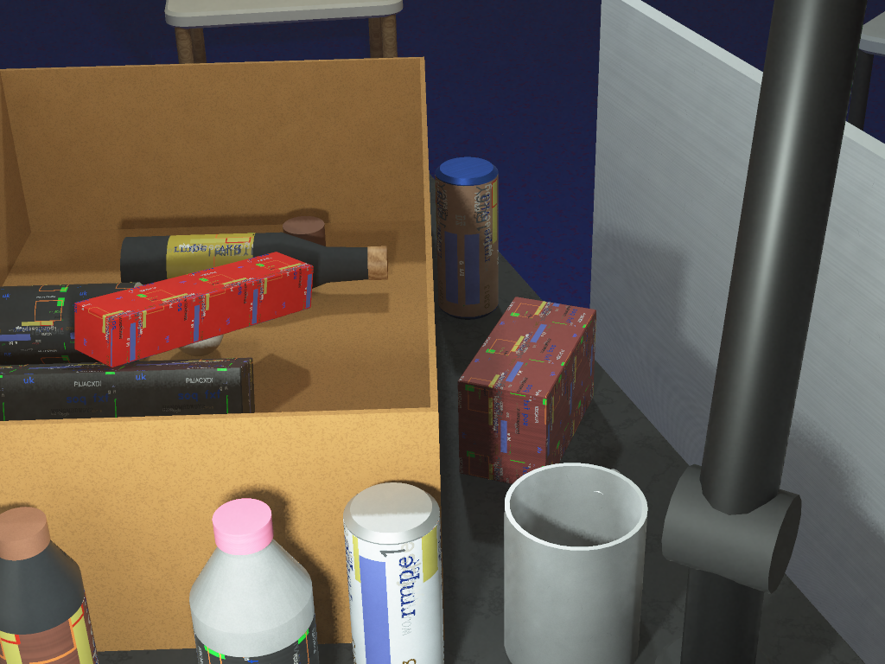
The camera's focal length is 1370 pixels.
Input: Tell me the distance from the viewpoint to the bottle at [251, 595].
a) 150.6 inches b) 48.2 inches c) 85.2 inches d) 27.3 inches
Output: d) 27.3 inches
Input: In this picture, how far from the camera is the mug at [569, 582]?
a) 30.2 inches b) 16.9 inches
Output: a) 30.2 inches
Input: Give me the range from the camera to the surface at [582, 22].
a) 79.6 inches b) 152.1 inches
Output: b) 152.1 inches
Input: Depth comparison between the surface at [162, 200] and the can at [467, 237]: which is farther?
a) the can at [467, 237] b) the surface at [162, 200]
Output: b) the surface at [162, 200]
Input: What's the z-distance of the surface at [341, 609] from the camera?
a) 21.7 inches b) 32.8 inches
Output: b) 32.8 inches
